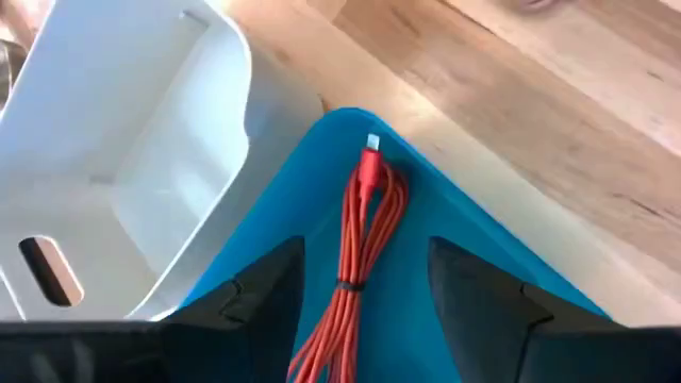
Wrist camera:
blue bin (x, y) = (481, 230)
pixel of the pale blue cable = not in view
